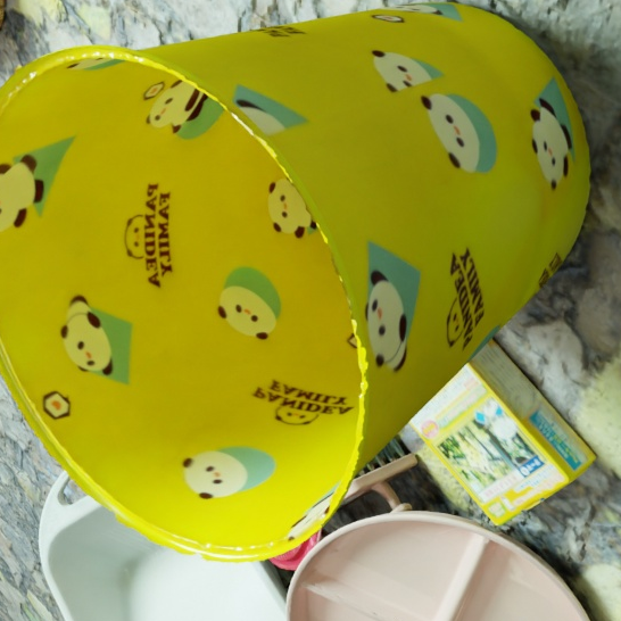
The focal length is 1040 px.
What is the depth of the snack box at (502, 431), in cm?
67.9
